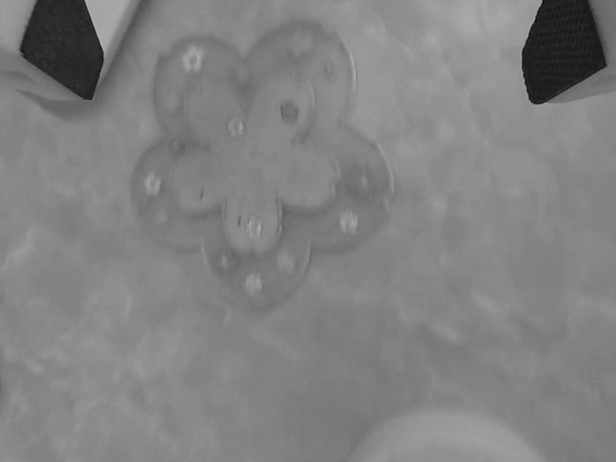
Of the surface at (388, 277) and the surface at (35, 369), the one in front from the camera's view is the surface at (388, 277).
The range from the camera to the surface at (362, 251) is 23.3 centimetres.
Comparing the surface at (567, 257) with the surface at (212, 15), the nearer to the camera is the surface at (567, 257).
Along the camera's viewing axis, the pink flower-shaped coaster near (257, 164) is 24.6 centimetres out.
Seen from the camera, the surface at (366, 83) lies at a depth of 22.6 centimetres.
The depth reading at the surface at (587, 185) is 20.1 centimetres.
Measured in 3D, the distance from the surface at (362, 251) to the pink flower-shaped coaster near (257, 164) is 7.6 centimetres.
